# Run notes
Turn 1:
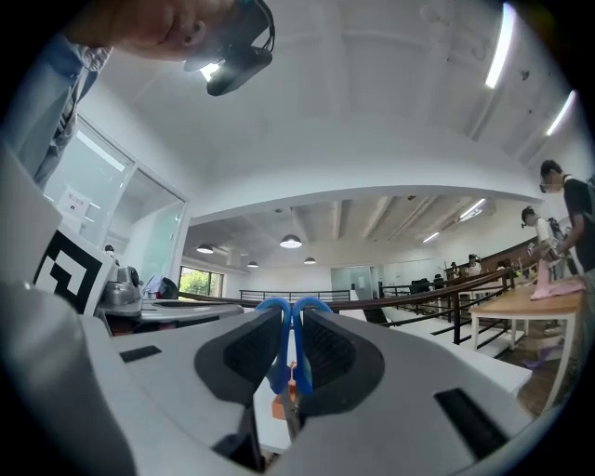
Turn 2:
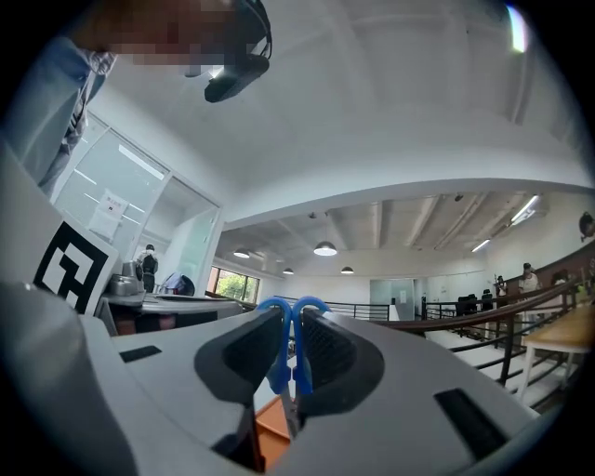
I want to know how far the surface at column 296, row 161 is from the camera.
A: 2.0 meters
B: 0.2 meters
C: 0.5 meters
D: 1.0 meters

A

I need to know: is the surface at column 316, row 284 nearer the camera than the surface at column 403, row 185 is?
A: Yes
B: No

B

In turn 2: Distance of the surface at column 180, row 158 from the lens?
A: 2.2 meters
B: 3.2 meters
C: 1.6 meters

C

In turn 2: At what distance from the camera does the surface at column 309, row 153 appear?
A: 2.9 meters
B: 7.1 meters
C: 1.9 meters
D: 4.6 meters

C

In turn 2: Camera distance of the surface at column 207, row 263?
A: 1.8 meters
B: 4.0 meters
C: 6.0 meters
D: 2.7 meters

A

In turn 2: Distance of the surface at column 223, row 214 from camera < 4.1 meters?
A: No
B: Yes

B

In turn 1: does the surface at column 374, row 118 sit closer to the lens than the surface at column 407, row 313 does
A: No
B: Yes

B

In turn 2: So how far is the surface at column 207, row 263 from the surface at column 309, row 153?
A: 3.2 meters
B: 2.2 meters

B

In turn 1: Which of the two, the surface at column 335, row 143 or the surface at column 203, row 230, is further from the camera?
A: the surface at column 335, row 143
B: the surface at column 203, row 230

B

